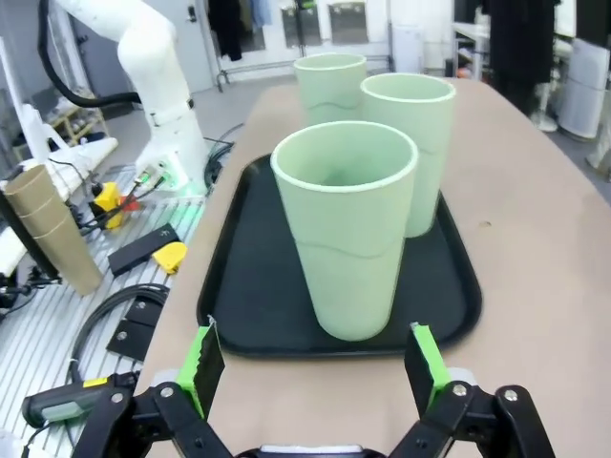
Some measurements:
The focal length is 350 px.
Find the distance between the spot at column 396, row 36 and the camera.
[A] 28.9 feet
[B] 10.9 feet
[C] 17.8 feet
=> [B]
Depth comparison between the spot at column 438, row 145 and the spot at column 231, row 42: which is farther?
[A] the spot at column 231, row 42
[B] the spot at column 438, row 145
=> [A]
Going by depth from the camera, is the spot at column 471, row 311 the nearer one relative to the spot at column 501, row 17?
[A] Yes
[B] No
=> [A]
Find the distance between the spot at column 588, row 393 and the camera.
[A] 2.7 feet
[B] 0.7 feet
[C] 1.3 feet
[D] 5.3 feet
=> [B]
